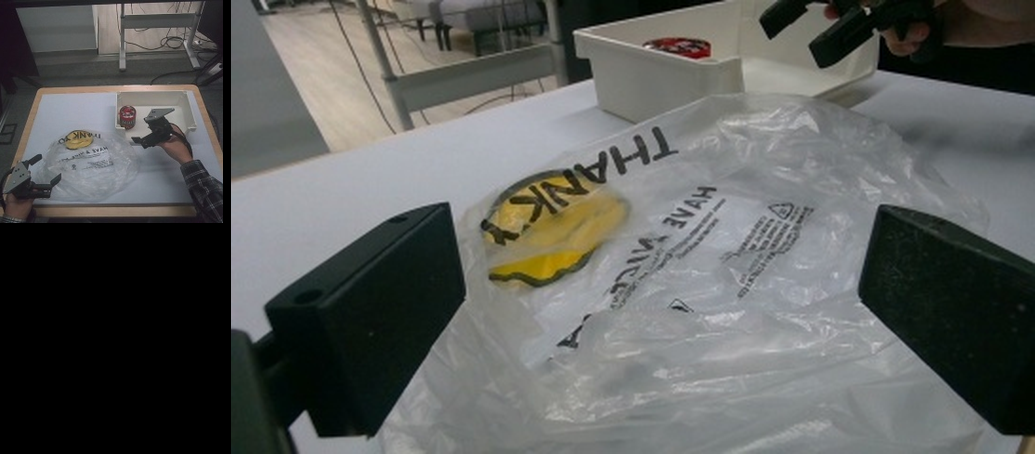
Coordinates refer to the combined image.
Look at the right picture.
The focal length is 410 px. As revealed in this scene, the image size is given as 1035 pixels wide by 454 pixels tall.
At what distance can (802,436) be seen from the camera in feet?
0.518

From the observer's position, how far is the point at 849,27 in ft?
0.938

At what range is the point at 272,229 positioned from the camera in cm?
29.4

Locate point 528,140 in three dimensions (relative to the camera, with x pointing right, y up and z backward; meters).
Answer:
(-0.104, 0.085, -0.405)

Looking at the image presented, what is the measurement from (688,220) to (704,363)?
4.77 inches

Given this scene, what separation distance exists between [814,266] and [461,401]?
19.4 cm

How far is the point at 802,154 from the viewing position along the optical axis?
29.1 cm

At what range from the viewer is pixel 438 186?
13.25 inches

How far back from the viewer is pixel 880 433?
0.516 ft

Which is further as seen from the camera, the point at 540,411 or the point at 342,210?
the point at 342,210

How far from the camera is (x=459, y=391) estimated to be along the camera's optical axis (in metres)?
0.170

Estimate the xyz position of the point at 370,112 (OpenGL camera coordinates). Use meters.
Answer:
(-1.405, 0.616, -2.183)

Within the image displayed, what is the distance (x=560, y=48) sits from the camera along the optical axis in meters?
1.152

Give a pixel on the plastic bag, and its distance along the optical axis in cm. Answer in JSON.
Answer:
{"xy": [725, 284], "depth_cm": 21.5}

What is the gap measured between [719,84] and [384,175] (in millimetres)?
294

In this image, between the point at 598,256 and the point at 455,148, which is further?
the point at 455,148

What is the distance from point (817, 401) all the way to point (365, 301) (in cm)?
16.7

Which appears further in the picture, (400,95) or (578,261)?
(400,95)
